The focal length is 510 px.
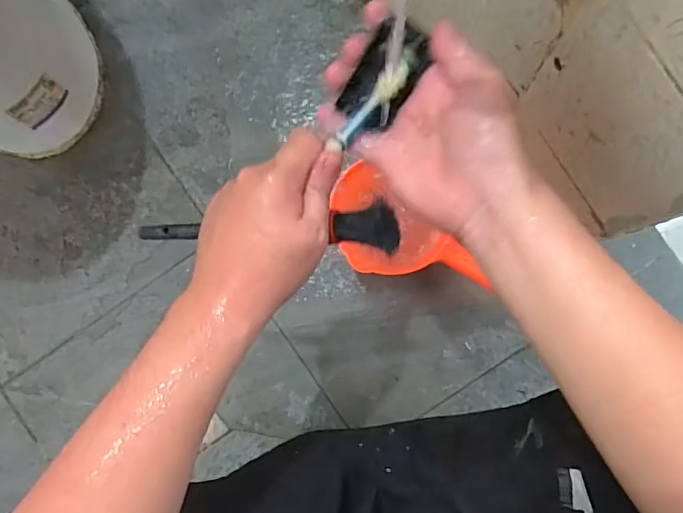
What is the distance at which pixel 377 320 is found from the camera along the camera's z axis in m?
0.749

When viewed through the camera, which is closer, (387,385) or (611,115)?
(611,115)

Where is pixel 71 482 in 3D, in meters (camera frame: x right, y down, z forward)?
(-0.159, 0.136, 0.303)

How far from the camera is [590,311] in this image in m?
0.276

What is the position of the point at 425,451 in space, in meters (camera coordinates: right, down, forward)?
(0.100, 0.231, 0.572)

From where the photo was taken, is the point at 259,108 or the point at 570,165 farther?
the point at 259,108

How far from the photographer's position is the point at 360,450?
0.611 meters

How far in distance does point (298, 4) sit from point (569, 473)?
2.402 ft

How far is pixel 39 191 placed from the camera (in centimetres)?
82.4

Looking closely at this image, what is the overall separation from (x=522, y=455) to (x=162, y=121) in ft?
2.248

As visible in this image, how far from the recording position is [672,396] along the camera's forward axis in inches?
9.90

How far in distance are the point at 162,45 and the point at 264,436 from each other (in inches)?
23.83

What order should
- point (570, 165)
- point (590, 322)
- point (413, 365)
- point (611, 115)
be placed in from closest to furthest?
point (590, 322), point (611, 115), point (570, 165), point (413, 365)

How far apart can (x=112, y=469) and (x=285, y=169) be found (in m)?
0.217

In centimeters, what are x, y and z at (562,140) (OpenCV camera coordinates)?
(21.5, -11.0, 48.8)

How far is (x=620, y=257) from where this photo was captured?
28.02 inches

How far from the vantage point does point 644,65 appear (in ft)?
1.094

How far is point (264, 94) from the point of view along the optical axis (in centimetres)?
80.7

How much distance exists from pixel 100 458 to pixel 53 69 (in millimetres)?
615

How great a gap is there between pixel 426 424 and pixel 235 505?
0.251 metres

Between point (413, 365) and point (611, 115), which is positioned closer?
point (611, 115)

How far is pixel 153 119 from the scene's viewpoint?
812 millimetres

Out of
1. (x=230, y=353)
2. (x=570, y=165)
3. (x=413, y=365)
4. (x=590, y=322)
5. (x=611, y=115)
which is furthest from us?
(x=413, y=365)
